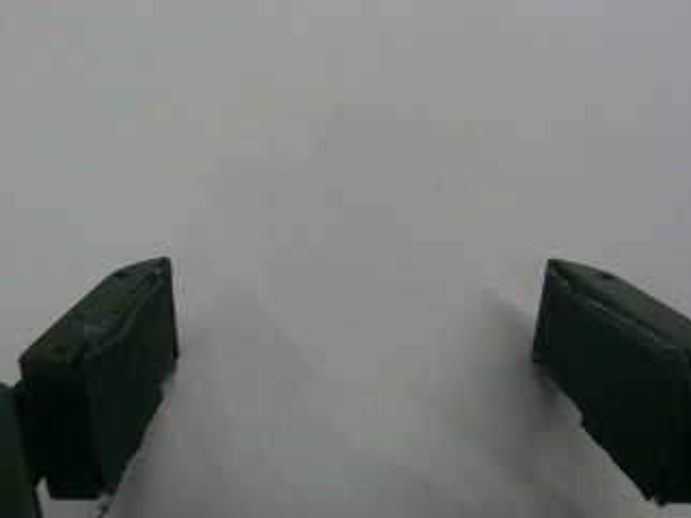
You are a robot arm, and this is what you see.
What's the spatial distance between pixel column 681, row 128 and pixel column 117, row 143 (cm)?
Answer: 16.9 centimetres
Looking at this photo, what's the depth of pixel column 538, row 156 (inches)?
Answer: 5.5 inches
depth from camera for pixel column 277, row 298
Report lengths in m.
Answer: 0.111 metres
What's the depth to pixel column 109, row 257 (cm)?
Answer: 11.4 centimetres
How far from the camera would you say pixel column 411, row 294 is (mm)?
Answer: 114 millimetres
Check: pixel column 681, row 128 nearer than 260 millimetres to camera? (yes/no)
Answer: yes
